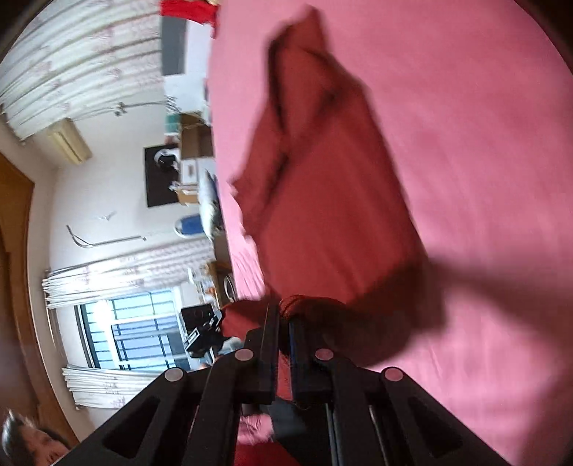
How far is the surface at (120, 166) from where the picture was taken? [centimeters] 206.0 centimeters
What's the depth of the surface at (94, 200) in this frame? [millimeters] 1972 millimeters
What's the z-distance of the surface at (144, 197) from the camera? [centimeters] 218.0 centimeters
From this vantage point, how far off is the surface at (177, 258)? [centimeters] 202.1 centimeters
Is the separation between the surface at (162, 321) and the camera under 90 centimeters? no
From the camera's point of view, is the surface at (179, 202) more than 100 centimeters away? yes
